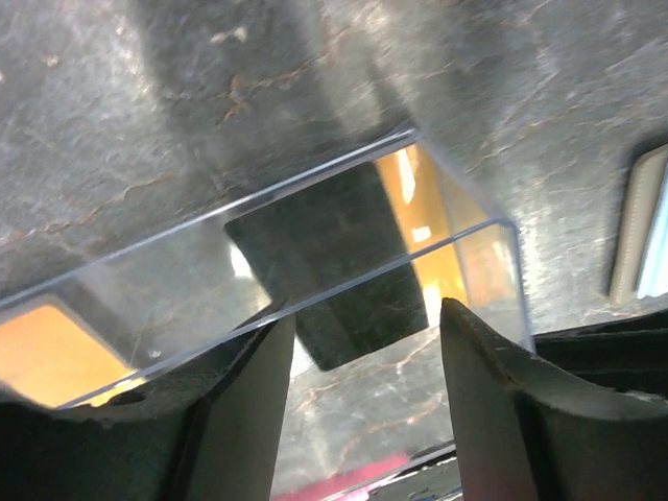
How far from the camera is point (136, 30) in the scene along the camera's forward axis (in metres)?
0.119

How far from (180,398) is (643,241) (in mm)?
225

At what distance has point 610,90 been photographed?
6.22 inches

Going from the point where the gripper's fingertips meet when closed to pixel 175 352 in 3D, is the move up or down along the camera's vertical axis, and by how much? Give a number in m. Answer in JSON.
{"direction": "down", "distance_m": 0.024}

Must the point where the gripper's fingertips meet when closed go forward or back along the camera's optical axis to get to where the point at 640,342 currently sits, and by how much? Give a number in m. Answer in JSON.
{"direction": "back", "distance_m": 0.031}

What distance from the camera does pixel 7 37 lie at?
0.377 feet

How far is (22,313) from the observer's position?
0.167 metres

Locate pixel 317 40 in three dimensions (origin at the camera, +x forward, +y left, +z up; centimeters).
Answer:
(12.9, 0.4, 5.9)

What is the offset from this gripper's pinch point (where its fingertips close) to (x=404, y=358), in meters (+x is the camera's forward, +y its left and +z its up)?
(0.090, -0.027, -0.039)

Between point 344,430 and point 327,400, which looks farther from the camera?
point 344,430

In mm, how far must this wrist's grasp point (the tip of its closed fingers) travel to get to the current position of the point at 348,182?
45

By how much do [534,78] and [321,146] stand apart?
3.03 inches

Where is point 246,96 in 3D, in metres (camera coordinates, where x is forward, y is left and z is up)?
(0.135, 0.025, 0.045)

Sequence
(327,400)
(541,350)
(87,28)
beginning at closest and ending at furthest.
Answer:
1. (87,28)
2. (541,350)
3. (327,400)

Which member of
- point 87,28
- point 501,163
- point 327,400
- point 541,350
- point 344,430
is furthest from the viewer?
point 344,430

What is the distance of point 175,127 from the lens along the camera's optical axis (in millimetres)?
137

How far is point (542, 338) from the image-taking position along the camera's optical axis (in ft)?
0.463

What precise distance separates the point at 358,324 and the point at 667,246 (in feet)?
0.518

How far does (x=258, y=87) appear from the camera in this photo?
13.4 centimetres

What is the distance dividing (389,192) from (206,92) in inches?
2.76

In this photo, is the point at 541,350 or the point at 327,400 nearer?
the point at 541,350

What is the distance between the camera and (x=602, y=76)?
15.4 centimetres

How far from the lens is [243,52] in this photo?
0.127 meters

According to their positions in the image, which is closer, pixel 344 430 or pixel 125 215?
pixel 125 215

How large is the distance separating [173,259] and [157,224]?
0.016 metres

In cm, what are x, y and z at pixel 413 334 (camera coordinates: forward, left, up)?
(22.6, -4.1, -4.3)
